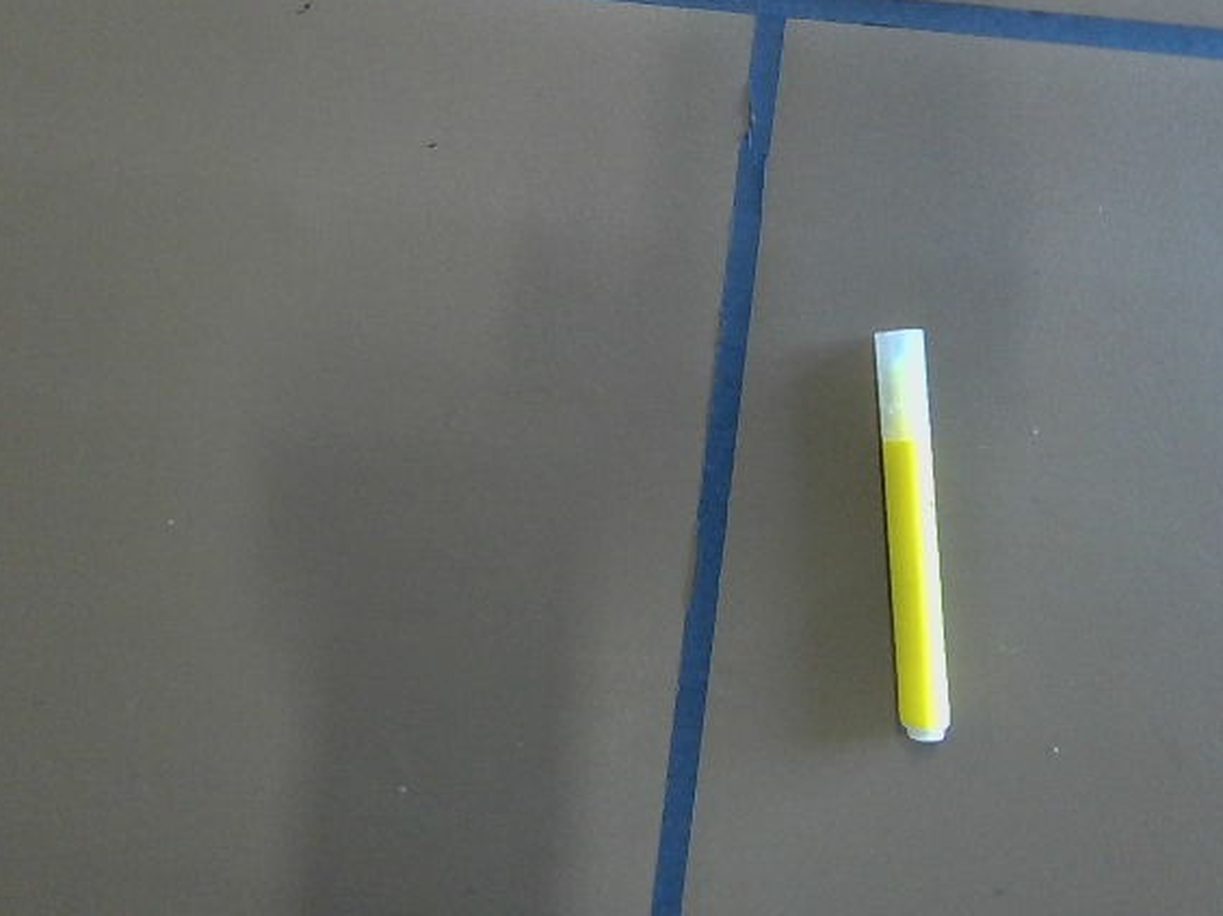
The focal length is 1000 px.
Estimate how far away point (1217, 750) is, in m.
0.329
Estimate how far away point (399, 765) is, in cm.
34.2
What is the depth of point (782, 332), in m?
0.337
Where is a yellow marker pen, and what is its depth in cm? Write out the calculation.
Location: (901, 375)
Endpoints: (898, 330), (926, 740)
Span in pixels = √((926 − 898)² + (740 − 330)²) = 411 px
Real span ≈ 13.4 cm
Depth = focal length × real span / span in pixels = 1000 × 13.4 / 411 = 32.6 cm
